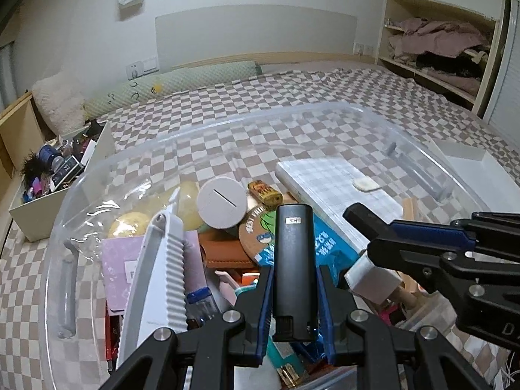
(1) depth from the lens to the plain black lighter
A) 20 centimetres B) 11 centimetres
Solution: B) 11 centimetres
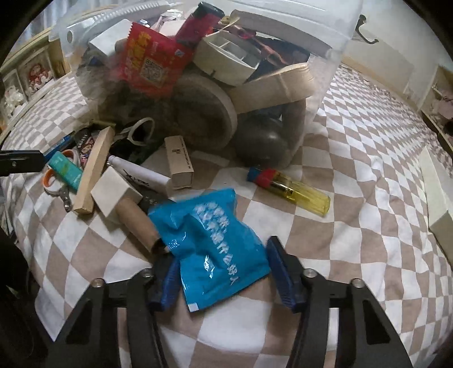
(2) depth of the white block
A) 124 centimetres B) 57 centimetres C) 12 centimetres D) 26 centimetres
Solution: C) 12 centimetres
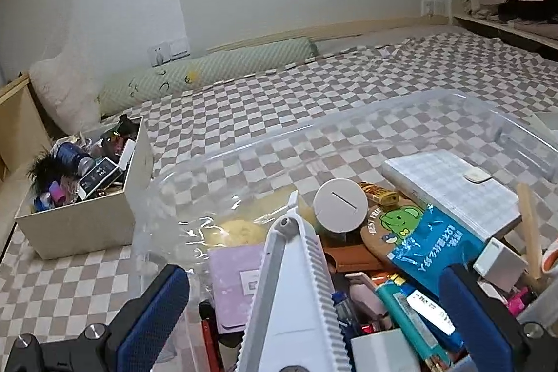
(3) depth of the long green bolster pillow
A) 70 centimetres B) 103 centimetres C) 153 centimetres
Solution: B) 103 centimetres
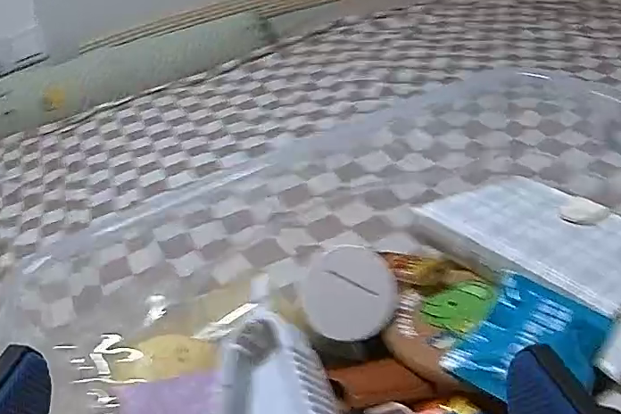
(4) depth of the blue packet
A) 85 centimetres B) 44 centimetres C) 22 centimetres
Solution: C) 22 centimetres
